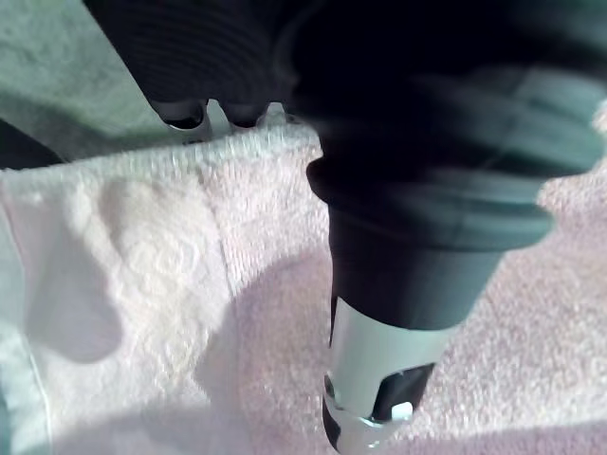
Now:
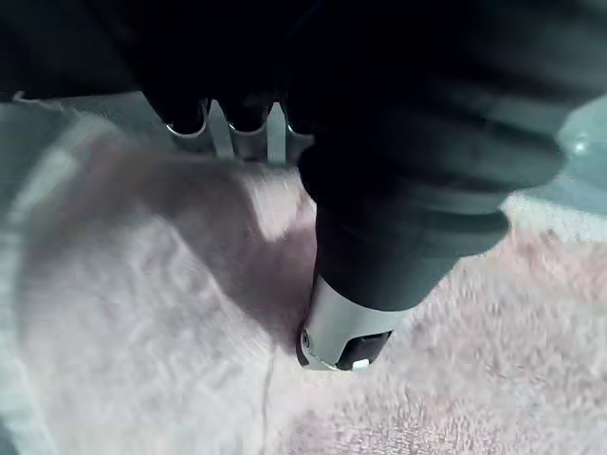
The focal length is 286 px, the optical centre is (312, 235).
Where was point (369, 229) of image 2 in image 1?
on the gripper
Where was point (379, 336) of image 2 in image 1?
on the gripper
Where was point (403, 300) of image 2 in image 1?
on the gripper
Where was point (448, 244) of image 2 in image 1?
on the gripper
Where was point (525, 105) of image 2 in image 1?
on the gripper
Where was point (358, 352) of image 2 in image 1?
on the gripper
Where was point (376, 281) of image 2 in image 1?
on the gripper
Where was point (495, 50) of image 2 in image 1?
on the gripper
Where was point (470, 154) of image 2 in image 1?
on the gripper
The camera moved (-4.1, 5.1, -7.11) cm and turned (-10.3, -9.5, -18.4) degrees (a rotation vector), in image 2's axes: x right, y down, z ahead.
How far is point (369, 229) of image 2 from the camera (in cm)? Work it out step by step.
Match in image 1: it moves with the camera, so can't triangulate
Depth ≈ 6.2 cm
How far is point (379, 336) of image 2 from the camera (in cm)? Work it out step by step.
Match in image 1: it moves with the camera, so can't triangulate
Depth ≈ 8.6 cm
